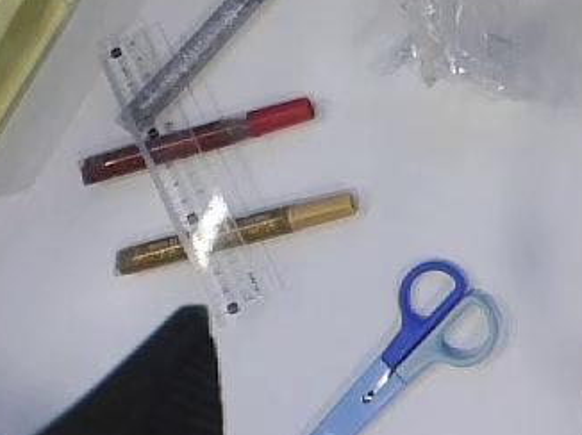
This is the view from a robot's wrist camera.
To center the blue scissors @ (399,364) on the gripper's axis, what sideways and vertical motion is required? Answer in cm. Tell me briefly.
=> It's 0.2 cm to the right and 19.6 cm down.
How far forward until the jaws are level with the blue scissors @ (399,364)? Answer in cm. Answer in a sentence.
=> Only counting the approach direction, the blue scissors @ (399,364) are forward of the fingertip plane by 23.6 cm.
